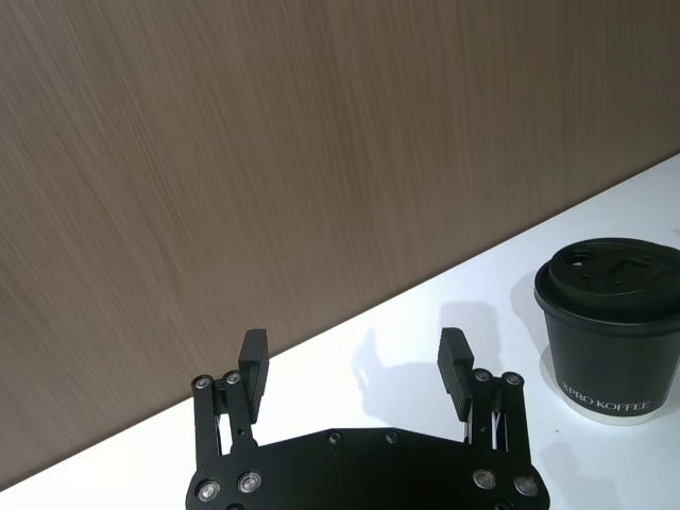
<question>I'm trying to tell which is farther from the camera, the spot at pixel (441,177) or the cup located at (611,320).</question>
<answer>the spot at pixel (441,177)</answer>
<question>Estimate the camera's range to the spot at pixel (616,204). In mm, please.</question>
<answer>roughly 532 millimetres</answer>
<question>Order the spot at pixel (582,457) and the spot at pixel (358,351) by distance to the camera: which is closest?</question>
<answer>the spot at pixel (582,457)</answer>
